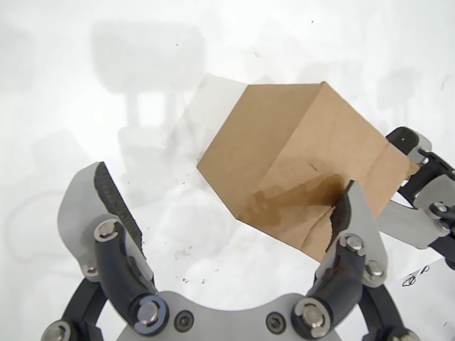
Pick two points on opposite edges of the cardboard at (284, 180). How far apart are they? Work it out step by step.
True size: about 7.8 cm
Opposite edges: (245, 223), (352, 108)
Apparent size = sqrt((352 - 245)^2 + (223 - 108)^2) = 157 px
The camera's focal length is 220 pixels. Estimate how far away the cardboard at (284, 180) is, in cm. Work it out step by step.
Depth = focal length * true size / apparent size = 220 * 7.8 / 157 = 10.9 cm
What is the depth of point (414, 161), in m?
0.200
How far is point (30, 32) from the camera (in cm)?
11.0
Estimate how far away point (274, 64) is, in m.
0.171
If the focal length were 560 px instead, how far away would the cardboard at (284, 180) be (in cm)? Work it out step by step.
Depth = focal length * true size / apparent size = 560 * 7.8 / 157 = 27.8 cm
